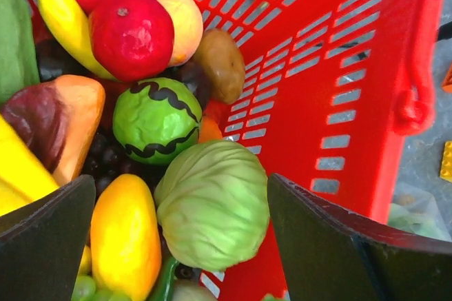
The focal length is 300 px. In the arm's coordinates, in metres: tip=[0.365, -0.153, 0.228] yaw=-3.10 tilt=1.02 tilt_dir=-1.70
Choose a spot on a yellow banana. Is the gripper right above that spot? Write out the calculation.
Yellow banana: pixel (64, 16)
Where the gripper would land: (146, 179)
Gap right in the image ≈ -0.071 m
Gap up in the image ≈ 0.136 m
Image right, in the arm's axes = (cos(yaw), sin(yaw)) = (cos(-3.10), sin(-3.10)) = (-0.999, -0.042)
Image up, in the arm's axes = (-sin(yaw), cos(yaw)) = (0.042, -0.999)
Move = gap right × image right + gap up × image up = -0.071 × (-0.999, -0.042) + 0.136 × (0.042, -0.999) = (0.077, -0.133) m
Goal = tip + move = (0.365, -0.153) + (0.077, -0.133) = (0.442, -0.286) m
Distance to move = √(0.077² + (-0.133)²) = 0.154 m
Lined up (within 0.02 m)? 0.154 ≥ 0.02, so no
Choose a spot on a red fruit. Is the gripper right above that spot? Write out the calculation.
Red fruit: pixel (131, 22)
Where the gripper would land: (146, 179)
Gap right in the image ≈ -0.019 m
Gap up in the image ≈ 0.119 m
Image right, in the arm's axes = (cos(yaw), sin(yaw)) = (cos(-3.10), sin(-3.10)) = (-0.999, -0.042)
Image up, in the arm's axes = (-sin(yaw), cos(yaw)) = (0.042, -0.999)
Move = gap right × image right + gap up × image up = -0.019 × (-0.999, -0.042) + 0.119 × (0.042, -0.999) = (0.024, -0.118) m
Goal = tip + move = (0.365, -0.153) + (0.024, -0.118) = (0.389, -0.271) m
Distance to move = √(0.024² + (-0.118)²) = 0.120 m
Lined up (within 0.02 m)? 0.120 ≥ 0.02, so no
